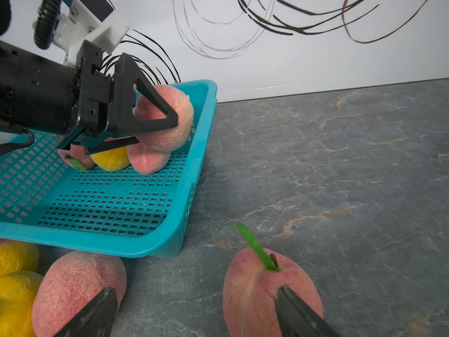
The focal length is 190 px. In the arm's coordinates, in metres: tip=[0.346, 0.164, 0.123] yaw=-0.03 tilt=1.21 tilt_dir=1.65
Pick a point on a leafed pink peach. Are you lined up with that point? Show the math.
Leafed pink peach: pixel (253, 291)
Going straight down, the gripper lands at: (222, 302)
Offset right in the picture ~ 0.025 m
Offset up in the picture ~ 0.003 m
Picture right, in the arm's axes = (cos(yaw), sin(yaw)) = (cos(-0.03), sin(-0.03)) = (1.000, -0.030)
Picture up, in the arm's axes = (-sin(yaw), cos(yaw)) = (0.030, 1.000)
Move = offset right * picture right + offset up * picture up = 0.025 * (1.000, -0.030) + 0.003 * (0.030, 1.000) = (0.025, 0.002) m
New position = tip + move = (0.346, 0.164) + (0.025, 0.002) = (0.371, 0.166) m
Distance to move = sqrt(0.025**2 + 0.002**2) = 0.025 m
Lined up (within 0.02 m)? 0.025 >= 0.02, so no
